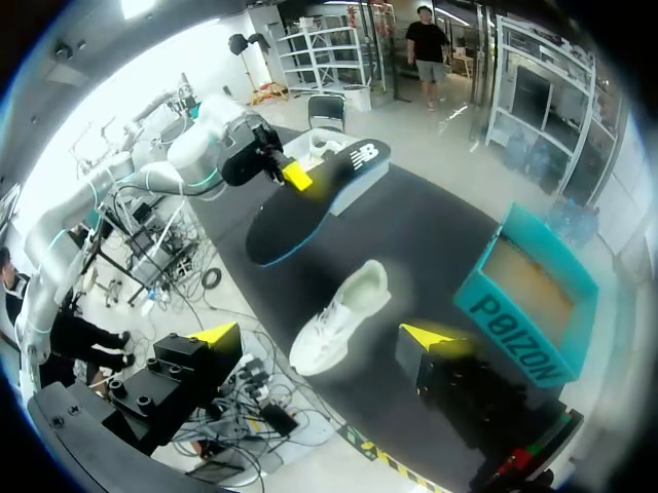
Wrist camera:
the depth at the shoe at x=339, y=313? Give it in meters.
That's 0.362 m.

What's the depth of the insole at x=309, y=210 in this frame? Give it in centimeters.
The camera is 27.3 cm from the insole at x=309, y=210.

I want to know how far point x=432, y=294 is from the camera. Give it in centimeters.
47.6 cm or so.

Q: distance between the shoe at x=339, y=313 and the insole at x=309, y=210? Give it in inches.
About 7.5 in, straight-line.

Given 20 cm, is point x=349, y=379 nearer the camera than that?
No

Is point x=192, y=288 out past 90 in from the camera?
No

